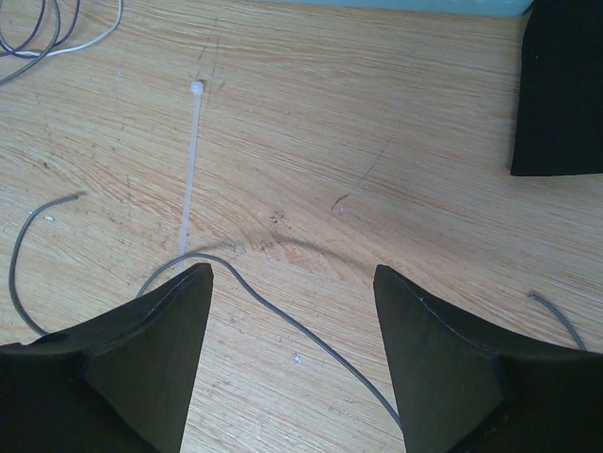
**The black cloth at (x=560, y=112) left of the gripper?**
no

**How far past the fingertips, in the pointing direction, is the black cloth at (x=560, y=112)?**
0.097 metres

